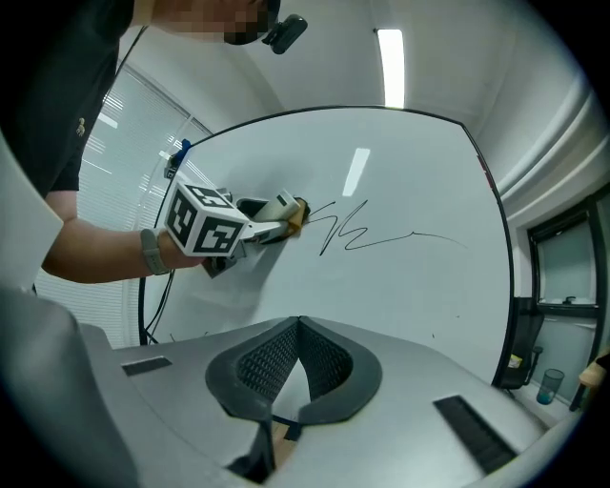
How far is pixel 384,300 from me, looking through this camera?
(A) 71 mm
(B) 409 mm
(C) 229 mm
(D) 128 mm
=> C
So how far away from us is pixel 342,260 in this picture?
(A) 963 mm
(B) 1844 mm
(C) 263 mm
(D) 503 mm
=> C
Is it pixel 272,204 or pixel 207,233 that's farther from the camera?
(A) pixel 207,233
(B) pixel 272,204
=> B
